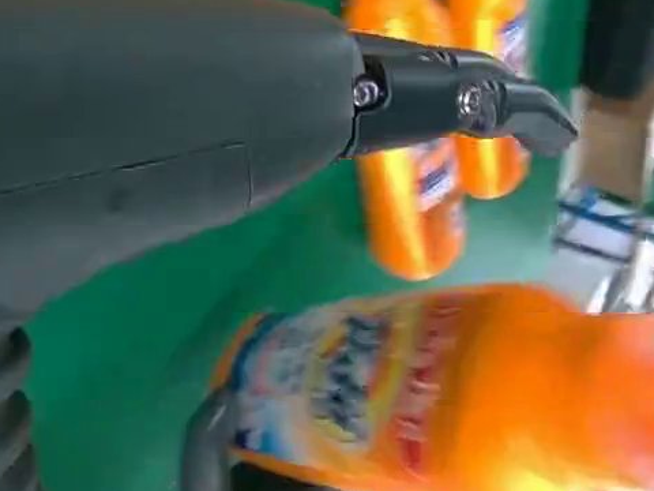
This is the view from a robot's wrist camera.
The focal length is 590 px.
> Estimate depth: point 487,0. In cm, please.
Maybe 45.1 centimeters.
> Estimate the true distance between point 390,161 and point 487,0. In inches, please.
About 6.2 inches, straight-line.
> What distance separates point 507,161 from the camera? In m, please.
0.549 meters or so.
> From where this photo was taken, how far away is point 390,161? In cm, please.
42.3 centimeters from the camera.
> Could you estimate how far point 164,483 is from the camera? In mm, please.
Looks like 419 millimeters.
